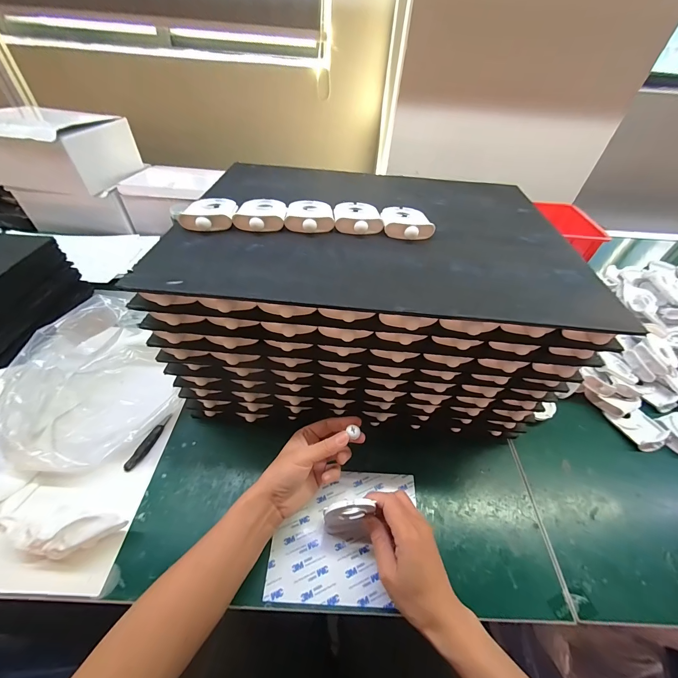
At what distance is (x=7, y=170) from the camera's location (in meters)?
0.644

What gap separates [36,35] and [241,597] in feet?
6.174

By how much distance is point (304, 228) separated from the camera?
0.354 meters

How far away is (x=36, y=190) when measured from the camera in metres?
0.710

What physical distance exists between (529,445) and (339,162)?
1531 mm

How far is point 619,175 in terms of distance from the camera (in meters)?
1.096

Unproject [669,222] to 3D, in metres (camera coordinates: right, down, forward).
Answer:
(1.081, -0.382, 1.002)

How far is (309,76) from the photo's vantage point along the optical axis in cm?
130.7

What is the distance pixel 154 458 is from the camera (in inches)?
16.01

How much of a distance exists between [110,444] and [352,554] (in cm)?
34.2

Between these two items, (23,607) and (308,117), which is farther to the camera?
(308,117)

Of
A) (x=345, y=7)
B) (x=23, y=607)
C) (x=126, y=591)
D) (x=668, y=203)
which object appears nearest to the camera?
(x=126, y=591)

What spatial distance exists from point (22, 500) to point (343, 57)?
1632 mm

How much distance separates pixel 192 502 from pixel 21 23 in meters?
1.743

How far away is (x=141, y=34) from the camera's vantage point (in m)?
1.210

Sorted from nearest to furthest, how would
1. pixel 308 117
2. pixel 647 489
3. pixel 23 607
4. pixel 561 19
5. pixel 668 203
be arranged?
1. pixel 647 489
2. pixel 23 607
3. pixel 561 19
4. pixel 668 203
5. pixel 308 117

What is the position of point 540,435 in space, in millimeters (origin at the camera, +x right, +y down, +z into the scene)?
(302, 145, 459)

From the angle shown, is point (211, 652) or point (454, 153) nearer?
point (211, 652)

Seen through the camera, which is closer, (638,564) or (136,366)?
(638,564)

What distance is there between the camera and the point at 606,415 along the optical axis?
48.9cm

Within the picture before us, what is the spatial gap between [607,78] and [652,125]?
0.744 feet

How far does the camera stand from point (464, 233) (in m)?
0.382

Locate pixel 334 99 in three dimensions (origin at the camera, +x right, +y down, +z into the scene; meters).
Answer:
(-0.019, -1.054, 1.349)
